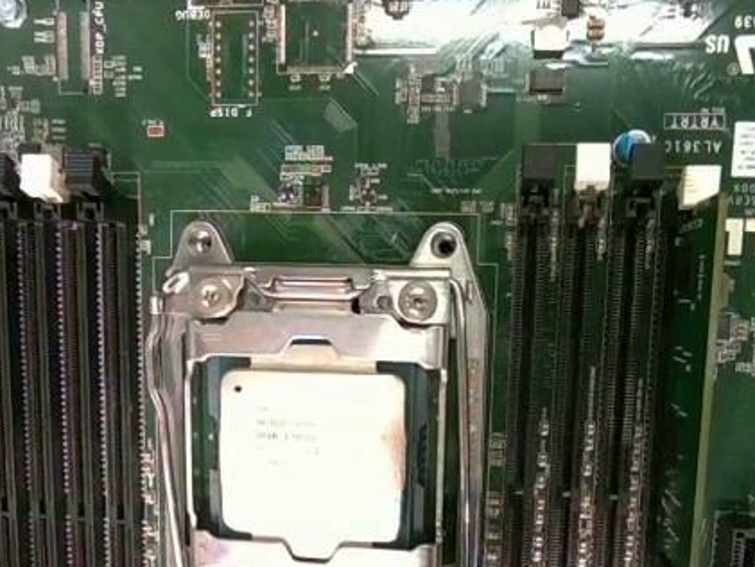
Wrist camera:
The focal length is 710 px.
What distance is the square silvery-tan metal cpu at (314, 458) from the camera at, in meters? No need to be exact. 0.16 meters
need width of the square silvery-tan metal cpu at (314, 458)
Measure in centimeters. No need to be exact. 4 centimeters
